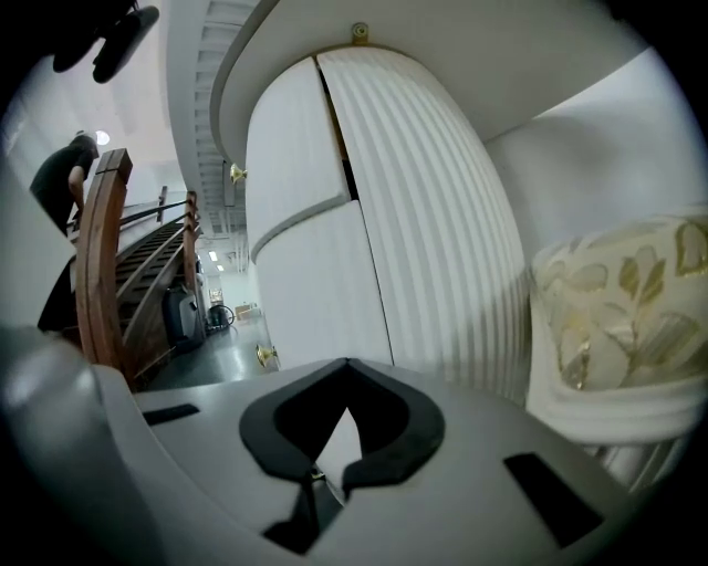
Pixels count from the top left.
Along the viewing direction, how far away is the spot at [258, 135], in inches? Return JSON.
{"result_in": 5.7}

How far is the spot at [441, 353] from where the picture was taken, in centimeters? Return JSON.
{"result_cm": 9.2}

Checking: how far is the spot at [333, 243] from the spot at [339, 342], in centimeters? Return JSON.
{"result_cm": 6.5}

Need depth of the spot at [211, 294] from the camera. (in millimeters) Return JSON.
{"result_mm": 2885}

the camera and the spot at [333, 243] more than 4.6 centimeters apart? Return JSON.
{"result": true}

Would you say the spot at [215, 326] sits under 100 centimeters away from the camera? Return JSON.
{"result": false}

